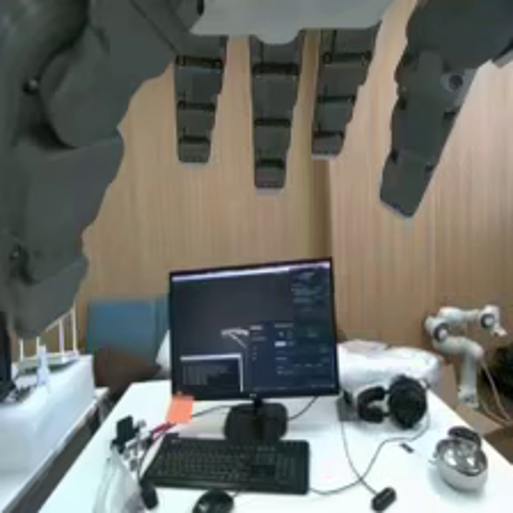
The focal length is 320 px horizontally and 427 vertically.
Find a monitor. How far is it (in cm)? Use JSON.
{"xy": [259, 333], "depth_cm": 100.6}
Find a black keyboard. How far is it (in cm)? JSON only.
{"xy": [282, 468], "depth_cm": 81.8}
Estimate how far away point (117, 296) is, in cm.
266.0
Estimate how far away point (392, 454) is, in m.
0.854
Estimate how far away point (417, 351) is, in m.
1.158
